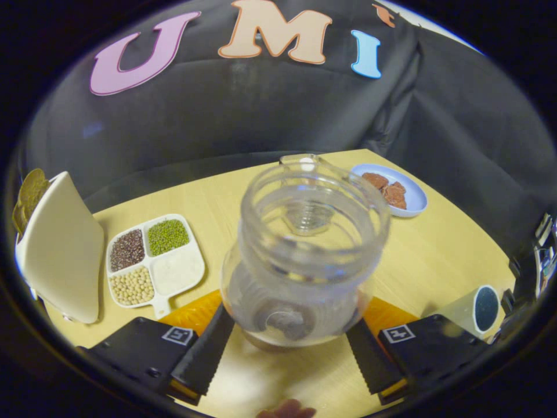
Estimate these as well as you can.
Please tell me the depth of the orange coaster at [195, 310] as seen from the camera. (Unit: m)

approximately 0.10 m

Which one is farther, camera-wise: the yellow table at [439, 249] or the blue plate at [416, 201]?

the blue plate

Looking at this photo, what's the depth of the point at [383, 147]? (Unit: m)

approximately 0.77 m

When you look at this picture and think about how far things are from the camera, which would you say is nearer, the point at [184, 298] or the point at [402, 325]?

the point at [402, 325]

